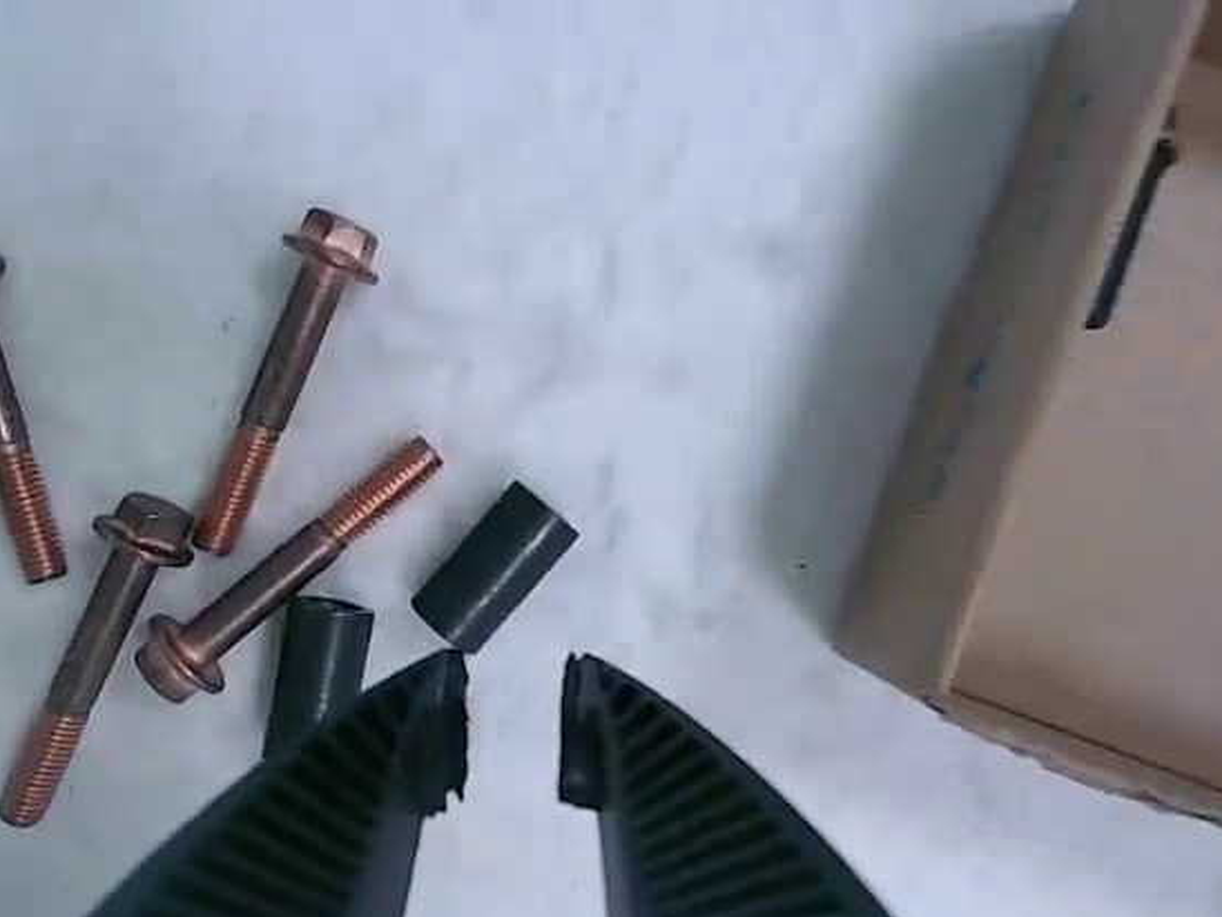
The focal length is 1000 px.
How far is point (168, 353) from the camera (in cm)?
22.9
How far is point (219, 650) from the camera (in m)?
0.217
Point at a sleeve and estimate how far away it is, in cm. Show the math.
Pixel: (493, 565)
Edges: (437, 634), (548, 506)
Apparent size = √((548 − 437)² + (634 − 506)²) = 169 px
Real size ≈ 3.6 cm
Distance from the camera = focal length × real size / apparent size = 1000 × 3.6 / 169 = 21.3 cm
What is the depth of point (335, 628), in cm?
21.4
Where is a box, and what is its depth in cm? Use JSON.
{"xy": [980, 380], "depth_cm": 20.2}
